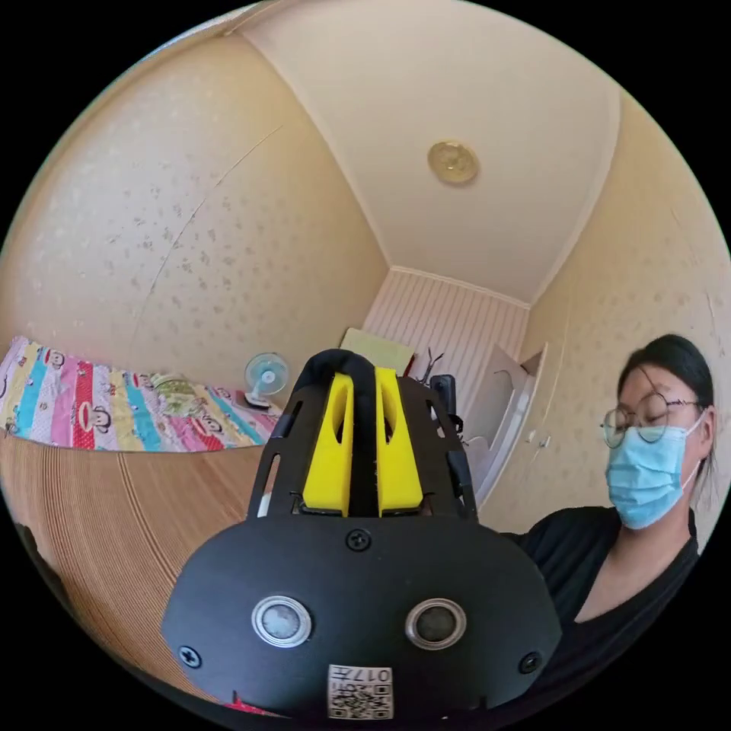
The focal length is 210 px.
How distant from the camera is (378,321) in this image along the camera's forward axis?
3.292 meters

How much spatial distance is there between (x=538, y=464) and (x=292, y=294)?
261.1 centimetres

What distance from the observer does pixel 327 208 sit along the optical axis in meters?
1.844

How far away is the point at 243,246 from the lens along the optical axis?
4.576 ft

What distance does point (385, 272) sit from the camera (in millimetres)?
3250

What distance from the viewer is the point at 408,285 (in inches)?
125.74

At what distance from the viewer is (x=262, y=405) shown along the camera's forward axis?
180.9 cm

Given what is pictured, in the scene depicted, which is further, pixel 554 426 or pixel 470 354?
pixel 470 354

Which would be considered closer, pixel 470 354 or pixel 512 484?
pixel 512 484

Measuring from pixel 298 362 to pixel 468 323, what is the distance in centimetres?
234.7

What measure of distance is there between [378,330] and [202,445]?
2.783 metres

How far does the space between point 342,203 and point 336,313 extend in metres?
1.351

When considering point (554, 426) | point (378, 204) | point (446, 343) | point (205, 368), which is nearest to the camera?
point (554, 426)

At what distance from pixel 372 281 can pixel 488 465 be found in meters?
3.210

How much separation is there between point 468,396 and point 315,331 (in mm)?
2145

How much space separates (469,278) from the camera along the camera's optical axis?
2.751 meters

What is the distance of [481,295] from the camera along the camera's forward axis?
2.796 metres

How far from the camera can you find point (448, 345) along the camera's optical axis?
9.361 feet

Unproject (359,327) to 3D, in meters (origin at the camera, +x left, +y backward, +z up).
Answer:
(0.125, -3.327, 0.713)

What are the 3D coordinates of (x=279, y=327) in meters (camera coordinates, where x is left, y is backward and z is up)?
(0.910, -2.098, 0.471)

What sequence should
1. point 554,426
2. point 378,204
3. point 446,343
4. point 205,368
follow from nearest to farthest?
point 554,426
point 205,368
point 378,204
point 446,343

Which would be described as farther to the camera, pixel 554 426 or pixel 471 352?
pixel 471 352

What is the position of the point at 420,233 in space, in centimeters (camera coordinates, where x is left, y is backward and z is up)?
(-66.4, -232.3, 175.0)
